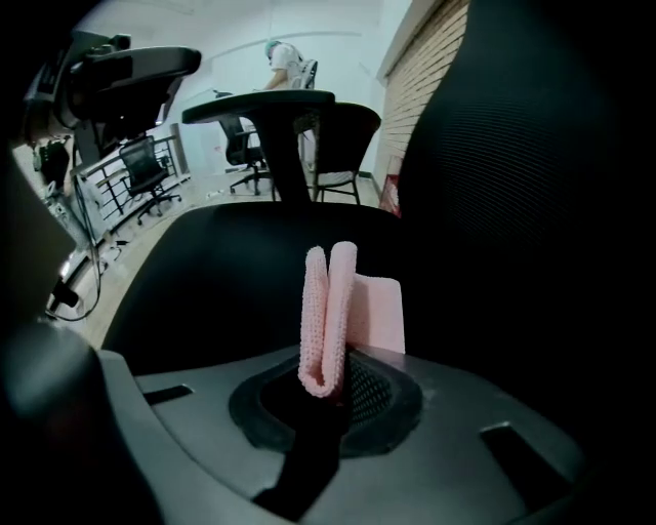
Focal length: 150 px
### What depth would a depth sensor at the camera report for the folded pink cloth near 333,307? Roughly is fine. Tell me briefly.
About 9 centimetres.

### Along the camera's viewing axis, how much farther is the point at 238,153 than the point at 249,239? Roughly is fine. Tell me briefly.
110 centimetres farther.

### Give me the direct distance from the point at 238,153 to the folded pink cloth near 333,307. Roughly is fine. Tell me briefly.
Looks like 196 centimetres.

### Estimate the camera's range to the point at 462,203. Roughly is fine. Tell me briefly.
About 13 centimetres from the camera.

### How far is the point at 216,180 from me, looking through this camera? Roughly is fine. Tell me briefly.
Approximately 217 centimetres.

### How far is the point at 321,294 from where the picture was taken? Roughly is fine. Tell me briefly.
The point at 321,294 sits about 9 centimetres away.

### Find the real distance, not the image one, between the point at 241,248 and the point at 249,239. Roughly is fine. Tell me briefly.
Roughly 2 centimetres.

